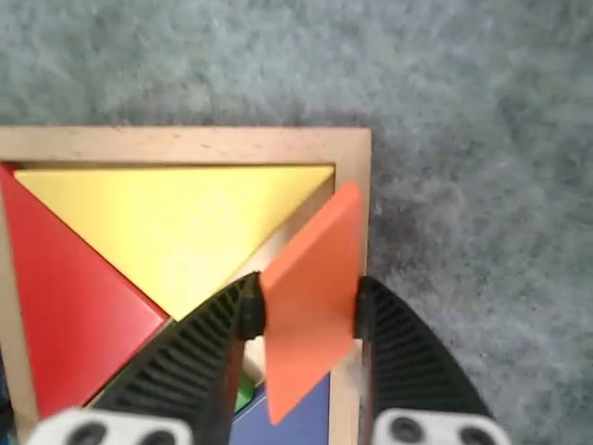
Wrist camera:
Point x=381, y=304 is 2.8 centimetres above the work surface.
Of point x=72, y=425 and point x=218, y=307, point x=72, y=425 is higher.
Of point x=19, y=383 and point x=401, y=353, point x=19, y=383 is lower.
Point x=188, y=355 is 5.1 centimetres above the work surface.
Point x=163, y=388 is 6.1 centimetres above the work surface.
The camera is 13.2 centimetres above the work surface.
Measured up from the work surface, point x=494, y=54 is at 0.0 centimetres.
